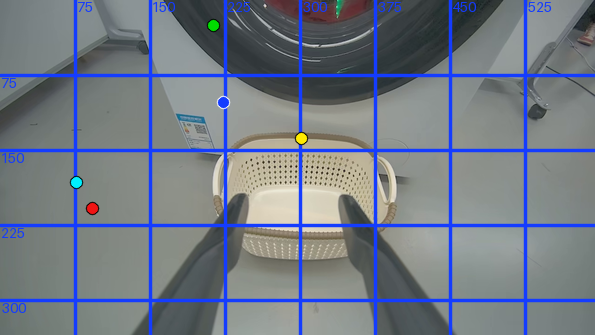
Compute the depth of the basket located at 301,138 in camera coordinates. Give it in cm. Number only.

46.5

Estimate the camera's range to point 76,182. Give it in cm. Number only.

54.4

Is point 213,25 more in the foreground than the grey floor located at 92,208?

Yep

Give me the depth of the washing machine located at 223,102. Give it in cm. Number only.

46.6

